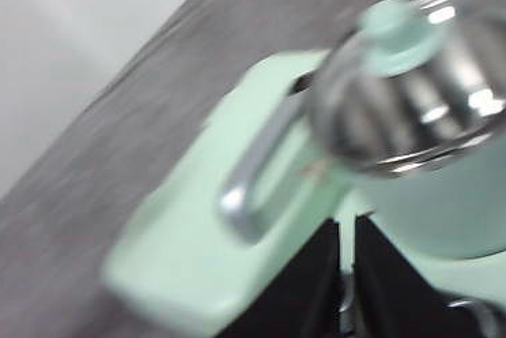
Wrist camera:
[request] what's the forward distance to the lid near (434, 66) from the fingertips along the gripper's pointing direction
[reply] That'd be 22.0 cm.
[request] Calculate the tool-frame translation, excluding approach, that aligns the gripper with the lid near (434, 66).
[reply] The sideways and vertical offset from the gripper's axis to the lid near (434, 66) is 5.0 cm to the right and 3.9 cm down.
